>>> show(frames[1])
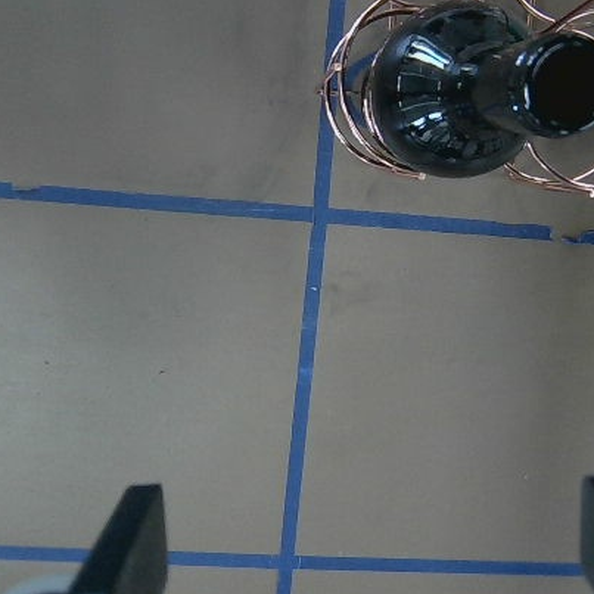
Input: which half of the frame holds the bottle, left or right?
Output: right
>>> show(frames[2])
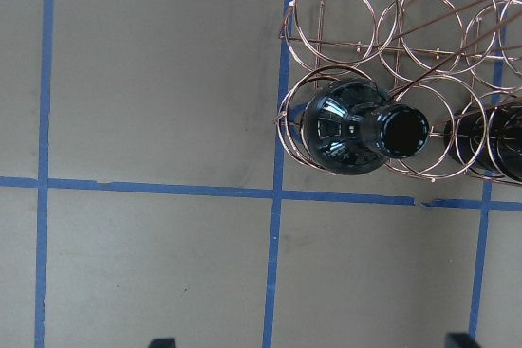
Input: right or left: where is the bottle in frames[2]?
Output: right
